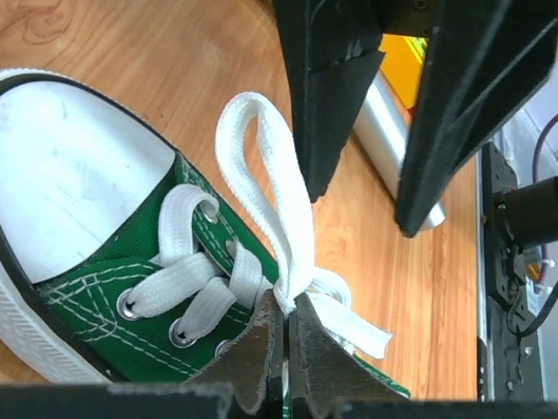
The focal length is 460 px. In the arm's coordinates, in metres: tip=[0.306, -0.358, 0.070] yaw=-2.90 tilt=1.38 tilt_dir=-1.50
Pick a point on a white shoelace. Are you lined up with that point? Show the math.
White shoelace: at (189, 275)
Going straight down, the gripper lands at: (191, 332)
Error right in the picture ≈ -0.031 m
Error up in the picture ≈ 0.004 m
Picture right, in the arm's axes = (cos(yaw), sin(yaw)) = (cos(-2.90), sin(-2.90)) = (-0.971, -0.239)
Picture up, in the arm's axes = (-sin(yaw), cos(yaw)) = (0.239, -0.971)
Move = error right × picture right + error up × picture up = -0.031 × (-0.971, -0.239) + 0.004 × (0.239, -0.971) = (0.031, 0.004) m
Goal = tip + move = (0.306, -0.358) + (0.031, 0.004) = (0.337, -0.354) m
Length of the move = √(0.031² + 0.004²) = 0.031 m
Lined up (within 0.02 m)? 0.031 ≥ 0.02, so no
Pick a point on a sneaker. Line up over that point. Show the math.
Sneaker: at (114, 268)
Going straight down, the gripper lands at: (191, 332)
Error right in the picture ≈ -0.052 m
Error up in the picture ≈ 0.002 m
Picture right, in the arm's axes = (cos(yaw), sin(yaw)) = (cos(-2.90), sin(-2.90)) = (-0.971, -0.239)
Picture up, in the arm's axes = (-sin(yaw), cos(yaw)) = (0.239, -0.971)
Move = error right × picture right + error up × picture up = -0.052 × (-0.971, -0.239) + 0.002 × (0.239, -0.971) = (0.051, 0.010) m
Goal = tip + move = (0.306, -0.358) + (0.051, 0.010) = (0.357, -0.348) m
Length of the move = √(0.051² + 0.010²) = 0.052 m
Already lined up (within 0.02 m)? 0.052 ≥ 0.02, so no
